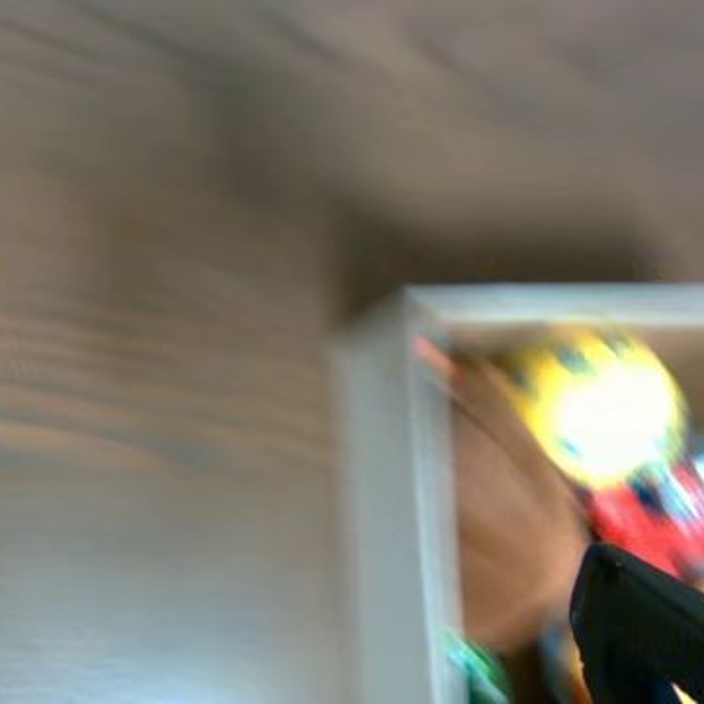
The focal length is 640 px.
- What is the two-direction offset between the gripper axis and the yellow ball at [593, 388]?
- The gripper should go 13.4 cm right and 5.3 cm down.
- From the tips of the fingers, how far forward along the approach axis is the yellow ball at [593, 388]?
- Estimated 15.3 cm.
